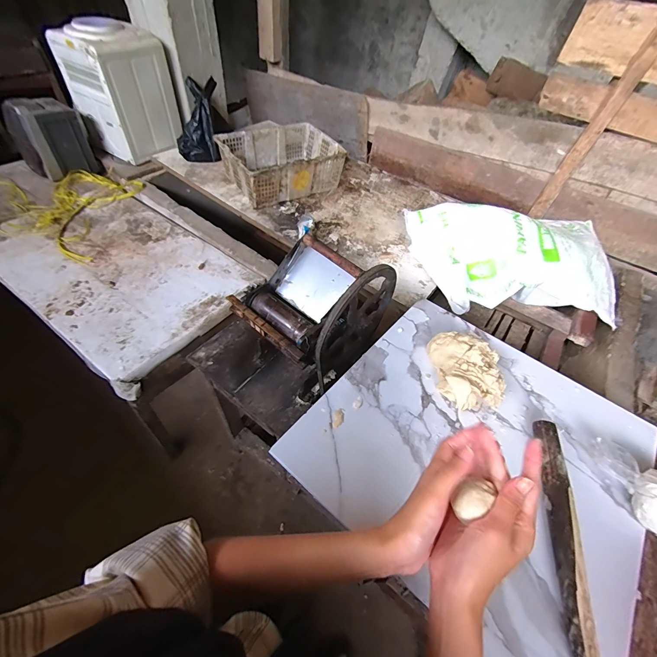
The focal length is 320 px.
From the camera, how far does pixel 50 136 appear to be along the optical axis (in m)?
1.276

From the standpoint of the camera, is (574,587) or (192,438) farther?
(192,438)

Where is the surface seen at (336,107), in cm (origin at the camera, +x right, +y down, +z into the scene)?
(3.8, -110.5, 160.8)

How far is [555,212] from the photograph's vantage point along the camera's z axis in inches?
54.18

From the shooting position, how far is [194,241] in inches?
47.54

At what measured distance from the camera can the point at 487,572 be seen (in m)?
0.254

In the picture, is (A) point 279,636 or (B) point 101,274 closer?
(A) point 279,636

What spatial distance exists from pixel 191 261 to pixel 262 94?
1.293m

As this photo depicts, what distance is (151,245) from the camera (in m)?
1.169

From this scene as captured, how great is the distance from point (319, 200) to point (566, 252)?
0.940 metres

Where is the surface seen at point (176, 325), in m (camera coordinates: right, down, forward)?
(-0.450, -0.008, 0.952)

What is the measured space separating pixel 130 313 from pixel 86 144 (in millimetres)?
1012

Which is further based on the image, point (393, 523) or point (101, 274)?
point (101, 274)

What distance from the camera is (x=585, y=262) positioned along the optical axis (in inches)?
38.09

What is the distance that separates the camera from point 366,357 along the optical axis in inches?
25.46

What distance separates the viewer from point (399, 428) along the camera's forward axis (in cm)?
55.3

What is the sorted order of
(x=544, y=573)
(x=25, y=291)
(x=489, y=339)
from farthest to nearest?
1. (x=25, y=291)
2. (x=489, y=339)
3. (x=544, y=573)

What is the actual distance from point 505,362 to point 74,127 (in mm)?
1816

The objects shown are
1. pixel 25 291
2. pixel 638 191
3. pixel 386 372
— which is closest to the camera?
pixel 386 372

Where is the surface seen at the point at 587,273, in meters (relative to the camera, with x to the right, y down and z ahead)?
(0.781, -0.166, 0.970)

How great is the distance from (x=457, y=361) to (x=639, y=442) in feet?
1.052

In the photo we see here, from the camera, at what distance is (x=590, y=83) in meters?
1.098

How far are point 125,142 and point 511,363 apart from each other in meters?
1.691
